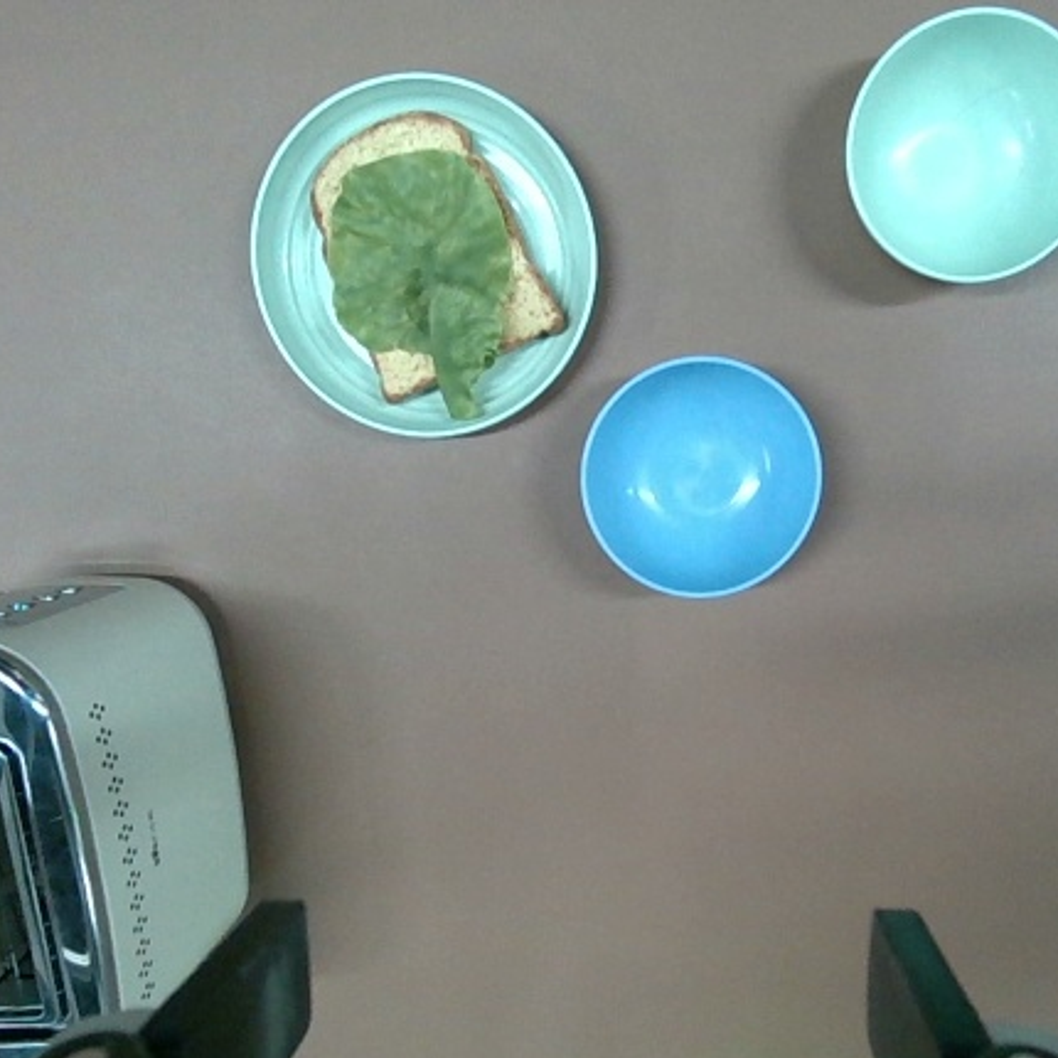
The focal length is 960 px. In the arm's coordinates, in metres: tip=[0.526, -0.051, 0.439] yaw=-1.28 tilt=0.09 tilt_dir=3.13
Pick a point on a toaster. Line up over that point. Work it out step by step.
Toaster: at (43, 727)
Where the gripper would land: (652, 578)
Offset right in the image ≈ -0.283 m
Offset up in the image ≈ -0.041 m
Image right, in the arm's axes = (cos(yaw), sin(yaw)) = (cos(-1.28), sin(-1.28)) = (0.287, -0.958)
Image up, in the arm's axes = (-sin(yaw), cos(yaw)) = (0.958, 0.287)
Move = offset right × image right + offset up × image up = -0.283 × (0.287, -0.958) + (-0.041) × (0.958, 0.287) = (-0.120, 0.259) m
New position = tip + move = (0.526, -0.051) + (-0.120, 0.259) = (0.406, 0.208) m
Length of the move = √((-0.120)² + 0.259²) = 0.285 m
Lined up before the move (within 0.02 m)? 0.285 ≥ 0.02, so no
